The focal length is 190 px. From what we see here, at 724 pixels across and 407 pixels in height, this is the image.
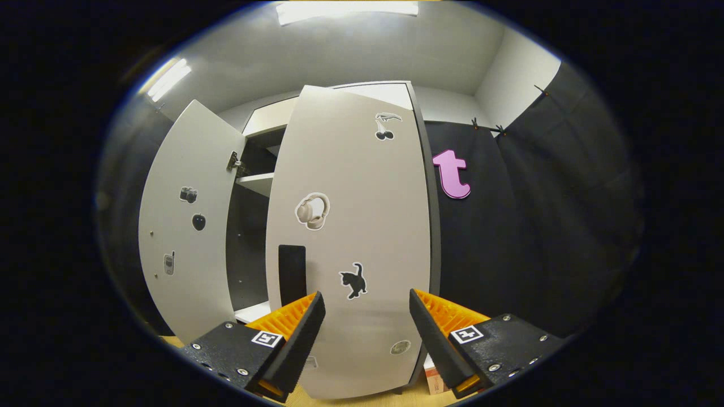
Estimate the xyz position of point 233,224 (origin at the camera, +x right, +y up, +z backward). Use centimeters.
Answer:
(-37.9, -5.6, -42.9)

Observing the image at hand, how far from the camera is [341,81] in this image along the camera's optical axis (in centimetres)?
158.0

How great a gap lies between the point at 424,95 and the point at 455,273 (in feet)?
6.253

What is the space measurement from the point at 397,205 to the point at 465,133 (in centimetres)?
90.8

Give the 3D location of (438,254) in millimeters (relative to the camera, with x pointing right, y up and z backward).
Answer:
(134, -93, -290)

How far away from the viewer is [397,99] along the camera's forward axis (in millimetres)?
401

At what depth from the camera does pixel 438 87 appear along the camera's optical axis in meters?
1.558

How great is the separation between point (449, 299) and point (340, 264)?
2.197 ft

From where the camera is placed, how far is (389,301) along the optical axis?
0.879ft

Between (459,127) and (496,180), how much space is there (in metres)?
0.418

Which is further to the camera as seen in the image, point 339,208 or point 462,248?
point 462,248

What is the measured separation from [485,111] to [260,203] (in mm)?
2256

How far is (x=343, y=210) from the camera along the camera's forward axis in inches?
11.55

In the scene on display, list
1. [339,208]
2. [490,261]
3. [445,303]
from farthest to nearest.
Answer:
[490,261]
[339,208]
[445,303]

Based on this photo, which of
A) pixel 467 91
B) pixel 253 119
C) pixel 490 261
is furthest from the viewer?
pixel 467 91

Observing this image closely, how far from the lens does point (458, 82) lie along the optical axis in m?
1.396

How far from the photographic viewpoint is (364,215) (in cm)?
29.9

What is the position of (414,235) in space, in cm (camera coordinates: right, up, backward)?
(9.0, -5.4, -29.9)

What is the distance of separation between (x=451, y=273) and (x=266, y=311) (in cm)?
75.0

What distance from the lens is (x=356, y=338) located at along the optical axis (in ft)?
0.808

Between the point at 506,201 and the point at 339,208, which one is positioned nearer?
the point at 339,208

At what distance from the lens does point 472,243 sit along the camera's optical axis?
0.691m

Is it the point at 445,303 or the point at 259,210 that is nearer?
the point at 445,303
